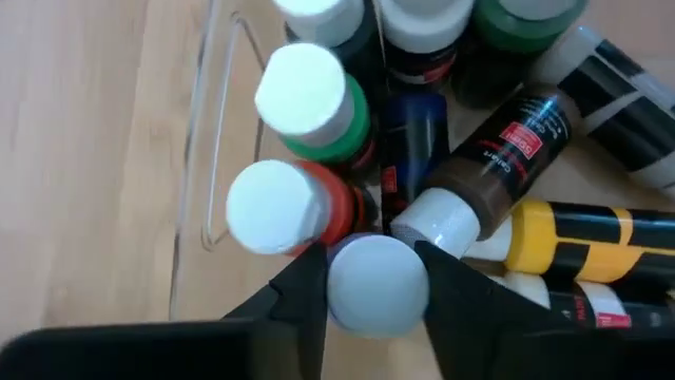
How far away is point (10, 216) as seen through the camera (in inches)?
9.27

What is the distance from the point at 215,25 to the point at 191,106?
0.169 ft

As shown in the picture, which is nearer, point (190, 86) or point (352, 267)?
point (352, 267)

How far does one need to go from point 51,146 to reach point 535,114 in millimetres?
290

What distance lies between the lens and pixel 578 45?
0.447 feet

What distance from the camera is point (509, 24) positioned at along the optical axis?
104 millimetres

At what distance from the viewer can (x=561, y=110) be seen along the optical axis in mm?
133

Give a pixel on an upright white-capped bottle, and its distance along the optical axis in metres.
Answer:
[378, 285], 0.087 metres

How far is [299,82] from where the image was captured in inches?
3.54

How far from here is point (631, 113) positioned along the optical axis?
0.447ft

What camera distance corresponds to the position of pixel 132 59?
220mm

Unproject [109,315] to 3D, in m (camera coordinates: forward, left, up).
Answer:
(0.219, 0.150, -0.079)

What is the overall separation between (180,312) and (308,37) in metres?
0.183

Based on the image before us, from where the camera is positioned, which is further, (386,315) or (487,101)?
(487,101)

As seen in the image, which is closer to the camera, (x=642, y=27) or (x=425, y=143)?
(x=425, y=143)

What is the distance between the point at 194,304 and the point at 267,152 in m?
0.103

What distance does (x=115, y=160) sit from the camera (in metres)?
0.220

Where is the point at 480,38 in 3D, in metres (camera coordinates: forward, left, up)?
(0.114, -0.047, 0.052)
